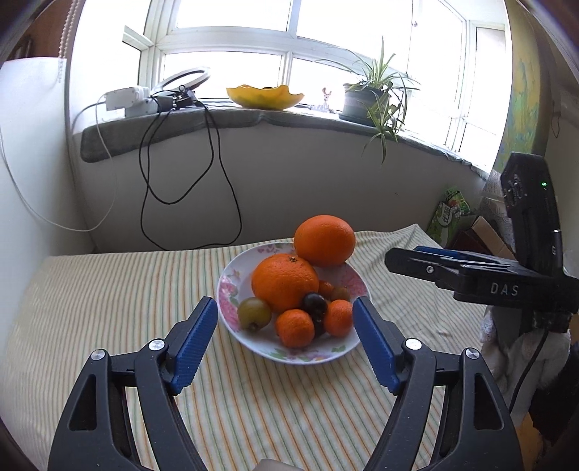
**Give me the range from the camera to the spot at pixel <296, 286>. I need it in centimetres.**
21.5

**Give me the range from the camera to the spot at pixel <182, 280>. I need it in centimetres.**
27.2

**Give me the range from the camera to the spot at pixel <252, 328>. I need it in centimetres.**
19.5

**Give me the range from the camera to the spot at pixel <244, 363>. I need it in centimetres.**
19.8

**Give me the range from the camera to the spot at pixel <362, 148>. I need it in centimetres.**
52.0

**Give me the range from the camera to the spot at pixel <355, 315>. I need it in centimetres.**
10.5

